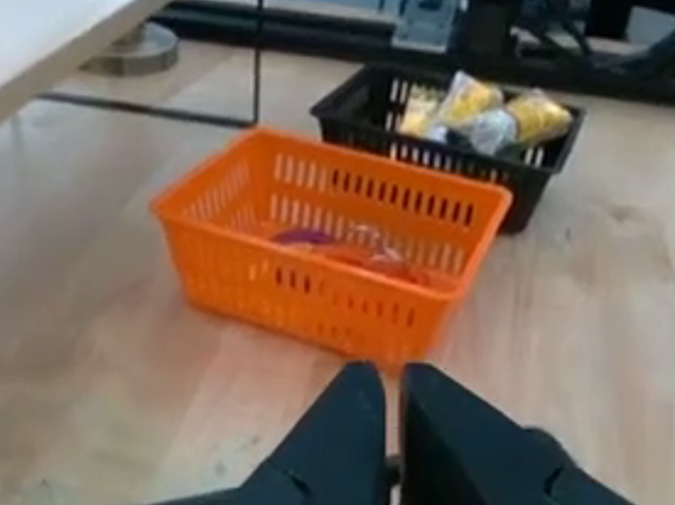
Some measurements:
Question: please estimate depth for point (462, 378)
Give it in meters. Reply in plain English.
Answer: Point (462, 378) has a depth from the camera of 0.380 meters.

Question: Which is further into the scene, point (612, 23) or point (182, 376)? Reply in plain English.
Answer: As for point (612, 23) and point (182, 376), the farther away is point (612, 23).

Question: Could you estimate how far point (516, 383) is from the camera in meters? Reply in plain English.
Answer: The camera is separated from point (516, 383) by 0.380 meters.

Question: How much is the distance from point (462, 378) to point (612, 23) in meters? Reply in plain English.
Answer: The segment joining point (462, 378) and point (612, 23) has a length of 0.745 meters.

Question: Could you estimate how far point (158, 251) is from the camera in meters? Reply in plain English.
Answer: As far as I can tell, point (158, 251) is 0.447 meters from the camera.

